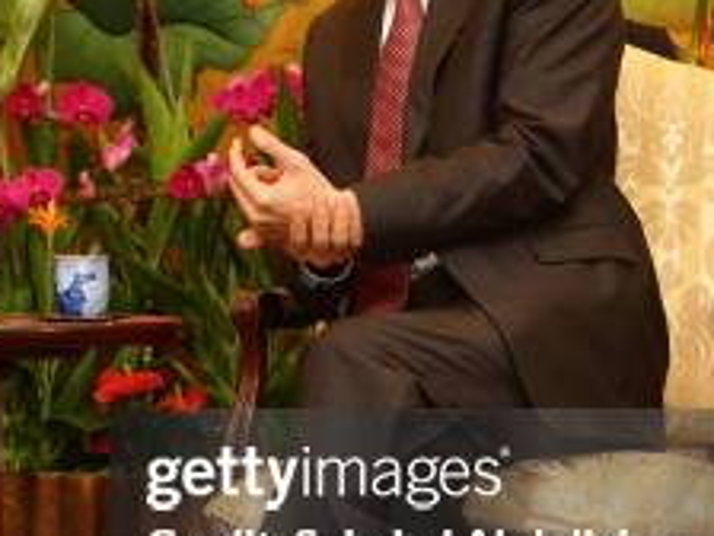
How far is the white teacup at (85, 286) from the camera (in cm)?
861.0
